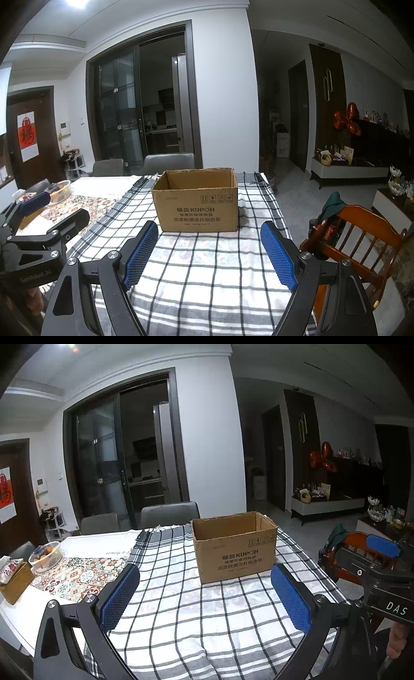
point (x=306, y=446) distance to camera - 2.10 m
the checked tablecloth near (x=197, y=602) distance to camera - 0.38 m
point (x=234, y=501) distance to camera - 1.67 m
point (x=278, y=433) distance to camera - 2.51 m
point (x=140, y=550) distance to camera - 0.67 m
point (x=280, y=496) distance to camera - 2.98 m
distance from point (x=278, y=433) to the checked tablecloth near (x=197, y=602) - 3.18 m
